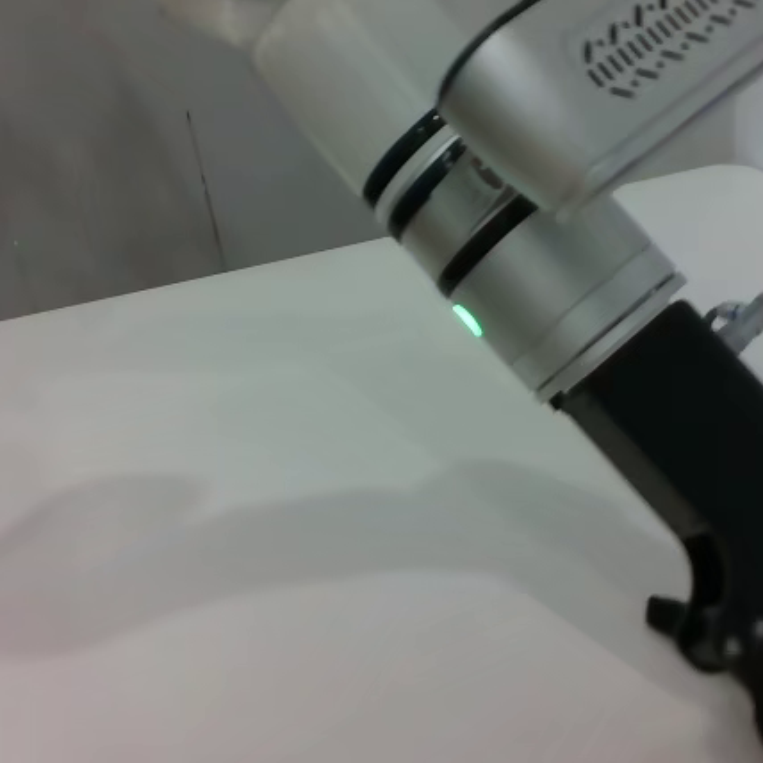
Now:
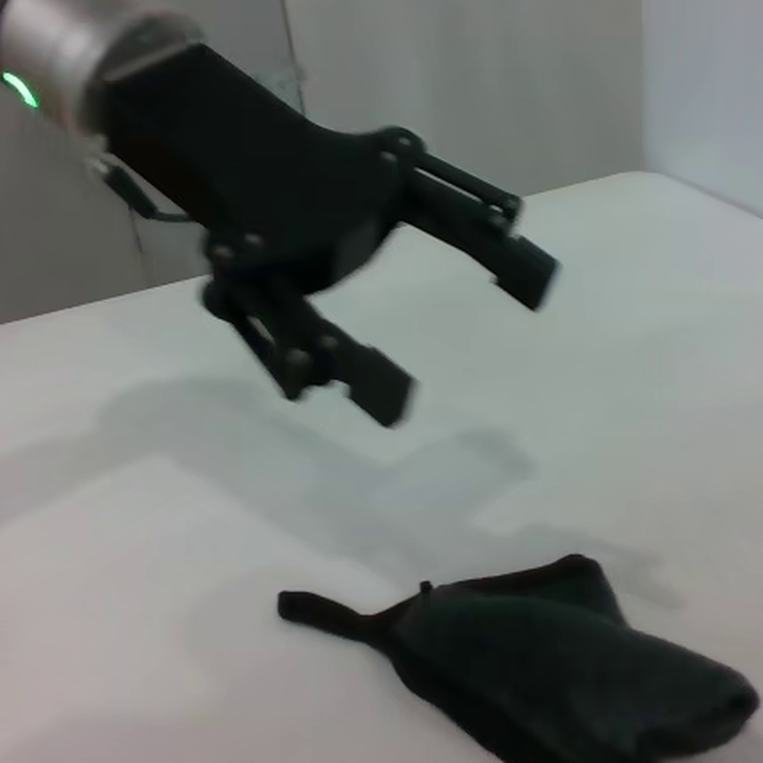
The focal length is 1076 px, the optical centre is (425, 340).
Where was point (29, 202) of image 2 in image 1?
[110, 183]
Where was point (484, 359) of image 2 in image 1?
hidden
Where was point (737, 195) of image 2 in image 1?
out of view
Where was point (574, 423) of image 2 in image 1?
hidden
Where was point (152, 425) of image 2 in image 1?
[239, 403]
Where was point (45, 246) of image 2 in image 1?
[124, 228]
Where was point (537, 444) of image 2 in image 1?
hidden
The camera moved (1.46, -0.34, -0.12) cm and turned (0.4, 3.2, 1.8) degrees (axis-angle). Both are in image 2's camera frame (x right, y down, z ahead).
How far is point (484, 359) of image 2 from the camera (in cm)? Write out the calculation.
In image 1: hidden, so can't triangulate
Depth ~ 60.1 cm
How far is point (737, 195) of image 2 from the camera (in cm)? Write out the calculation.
In image 1: out of view, so can't triangulate
Depth ~ 75.6 cm
